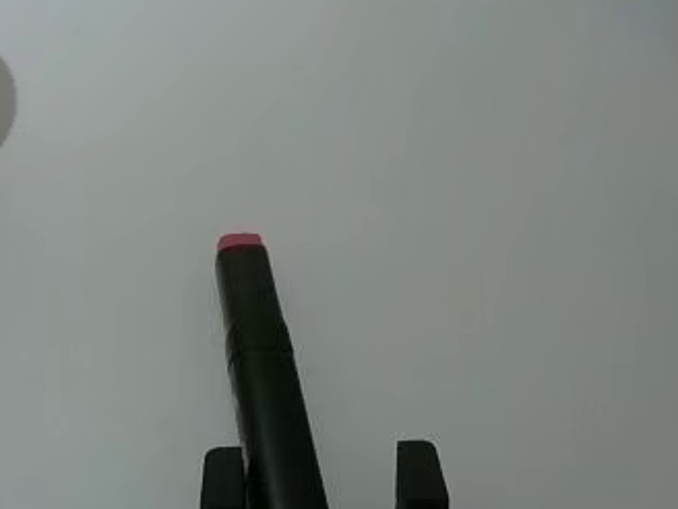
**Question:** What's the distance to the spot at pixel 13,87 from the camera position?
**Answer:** Around 257 mm.

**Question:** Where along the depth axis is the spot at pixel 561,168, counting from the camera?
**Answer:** Around 259 mm.

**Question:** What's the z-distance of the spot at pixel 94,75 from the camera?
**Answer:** Around 263 mm.

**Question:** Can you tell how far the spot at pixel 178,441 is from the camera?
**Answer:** Around 196 mm.

